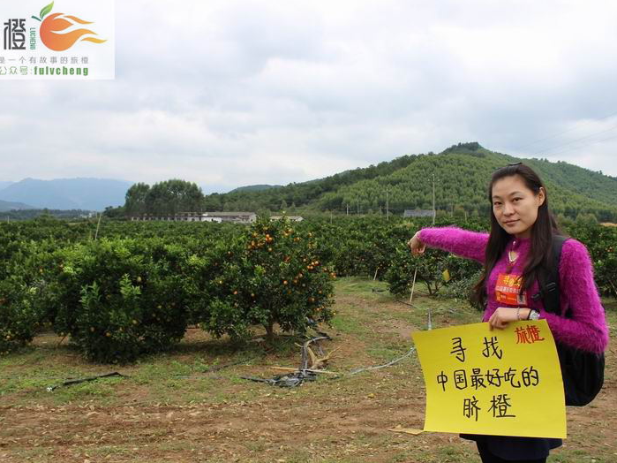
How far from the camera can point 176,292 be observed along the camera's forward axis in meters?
7.25

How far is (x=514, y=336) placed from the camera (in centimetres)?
184

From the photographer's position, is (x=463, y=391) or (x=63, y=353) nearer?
(x=463, y=391)

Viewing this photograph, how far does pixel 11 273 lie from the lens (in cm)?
851

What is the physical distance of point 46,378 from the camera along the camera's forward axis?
20.9ft

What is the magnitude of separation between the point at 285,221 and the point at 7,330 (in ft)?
15.1

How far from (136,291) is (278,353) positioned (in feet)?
7.51

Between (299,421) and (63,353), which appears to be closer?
(299,421)

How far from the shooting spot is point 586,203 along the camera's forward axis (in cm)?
6930

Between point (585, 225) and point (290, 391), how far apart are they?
1898 centimetres

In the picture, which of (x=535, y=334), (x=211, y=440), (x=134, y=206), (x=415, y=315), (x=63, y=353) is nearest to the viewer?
(x=535, y=334)

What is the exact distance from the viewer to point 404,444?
13.6ft

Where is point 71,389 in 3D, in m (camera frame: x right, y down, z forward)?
(-2.85, 1.90, 5.85)

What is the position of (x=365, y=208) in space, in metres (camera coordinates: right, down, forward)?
(9.43, -3.68, 78.46)

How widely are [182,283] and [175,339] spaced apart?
0.97 m

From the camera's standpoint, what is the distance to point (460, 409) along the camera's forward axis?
1.98m

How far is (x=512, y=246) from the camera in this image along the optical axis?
1951mm

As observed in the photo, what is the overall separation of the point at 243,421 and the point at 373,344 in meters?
3.80

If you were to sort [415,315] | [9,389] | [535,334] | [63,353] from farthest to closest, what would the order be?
[415,315] > [63,353] > [9,389] > [535,334]

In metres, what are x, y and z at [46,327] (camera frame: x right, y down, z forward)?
(-4.69, 1.72, 8.74)

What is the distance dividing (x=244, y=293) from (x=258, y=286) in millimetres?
281

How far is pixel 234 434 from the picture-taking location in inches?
176

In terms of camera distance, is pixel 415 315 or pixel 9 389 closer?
pixel 9 389
